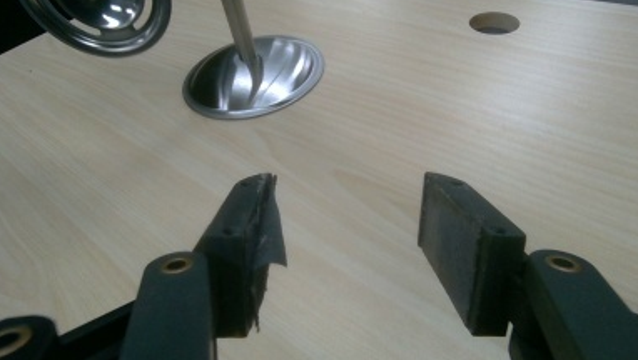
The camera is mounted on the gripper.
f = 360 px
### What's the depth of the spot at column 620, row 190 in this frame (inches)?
~9.3 in

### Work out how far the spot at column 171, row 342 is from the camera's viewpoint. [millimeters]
~50 mm

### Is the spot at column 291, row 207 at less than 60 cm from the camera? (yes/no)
yes

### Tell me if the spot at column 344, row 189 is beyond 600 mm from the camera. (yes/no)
no

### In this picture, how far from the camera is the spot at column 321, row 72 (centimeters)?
~36.1 cm

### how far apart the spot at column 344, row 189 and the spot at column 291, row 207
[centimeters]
~4.1 cm

